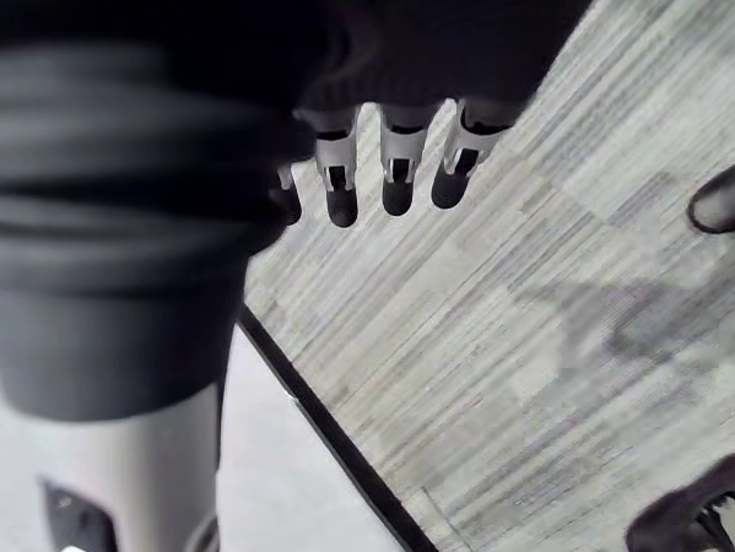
What's the depth of pixel <325, 152> in this frame? Roughly is fine. Answer: 130 mm
Tell me the distance from the viewpoint to pixel <550, 27>. Roughly is fine. Answer: 69 mm
Which one's further back, pixel <306, 342> or pixel <421, 328>? Answer: Pixel <306, 342>
Quick one: pixel <177, 455> nearer the lens than pixel <477, 266>? Answer: Yep
I'd like the distance from the camera to pixel <698, 418>. Roughly is fine. Answer: 475 mm
